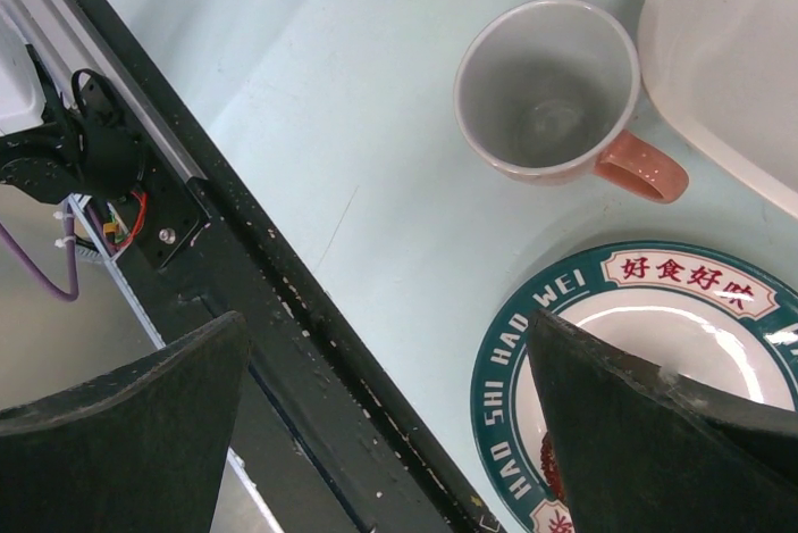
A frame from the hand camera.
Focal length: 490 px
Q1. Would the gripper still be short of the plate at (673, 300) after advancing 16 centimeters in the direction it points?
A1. no

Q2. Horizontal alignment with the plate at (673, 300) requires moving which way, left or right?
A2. right

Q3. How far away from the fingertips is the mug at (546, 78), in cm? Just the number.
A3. 19.8

